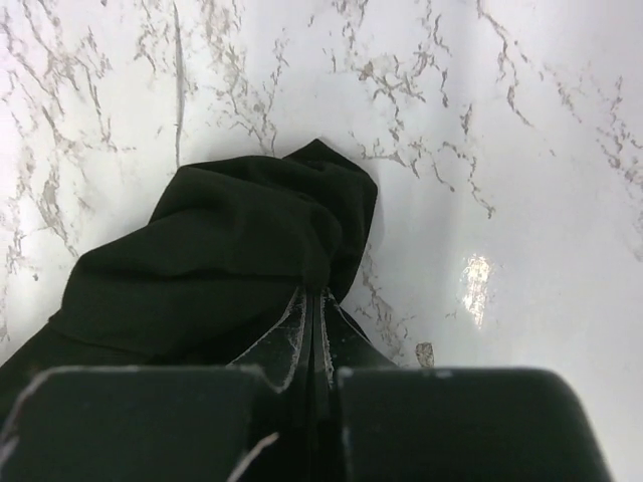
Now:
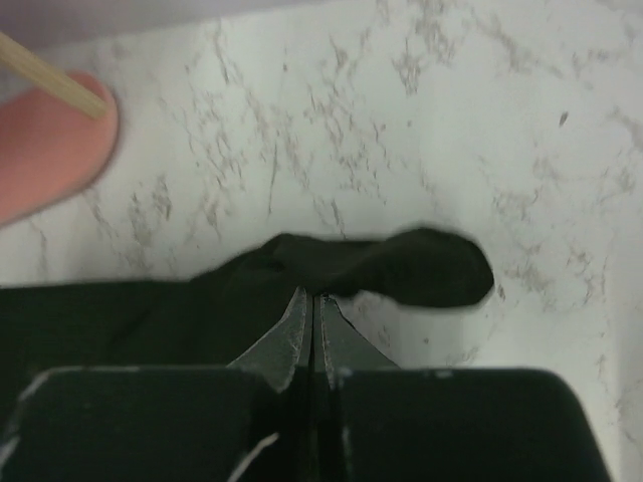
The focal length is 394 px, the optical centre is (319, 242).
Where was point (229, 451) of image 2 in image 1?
on the gripper
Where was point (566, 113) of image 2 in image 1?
out of view
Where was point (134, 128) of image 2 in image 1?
out of view
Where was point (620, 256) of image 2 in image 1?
out of view
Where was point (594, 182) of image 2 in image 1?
out of view
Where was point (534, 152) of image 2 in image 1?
out of view
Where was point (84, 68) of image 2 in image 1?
out of view
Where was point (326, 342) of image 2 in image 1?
on the gripper
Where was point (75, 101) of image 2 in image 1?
out of view
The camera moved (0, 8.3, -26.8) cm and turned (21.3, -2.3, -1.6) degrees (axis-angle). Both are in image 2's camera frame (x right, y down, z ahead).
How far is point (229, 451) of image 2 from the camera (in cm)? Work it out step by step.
In image 1: it moves with the camera, so can't triangulate
Depth ≈ 3.0 cm
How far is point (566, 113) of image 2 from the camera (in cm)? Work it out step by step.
In image 1: out of view, so can't triangulate
Depth ≈ 36.8 cm
